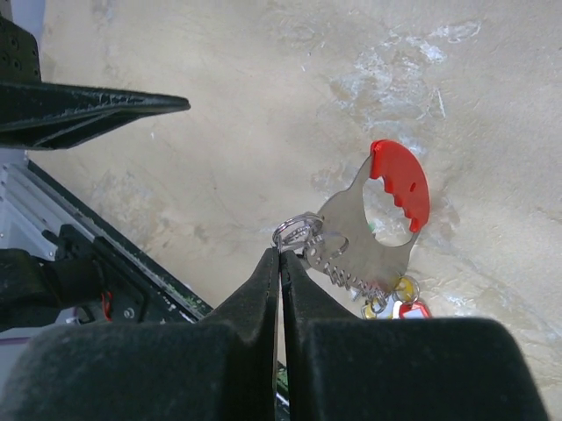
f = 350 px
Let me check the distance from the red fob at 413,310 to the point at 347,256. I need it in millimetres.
113 millimetres
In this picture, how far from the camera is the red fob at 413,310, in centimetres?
28 centimetres
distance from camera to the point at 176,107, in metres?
0.18 metres
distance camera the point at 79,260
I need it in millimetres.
454 millimetres
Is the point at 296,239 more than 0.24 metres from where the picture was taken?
nope
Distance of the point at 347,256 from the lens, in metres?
0.20 metres
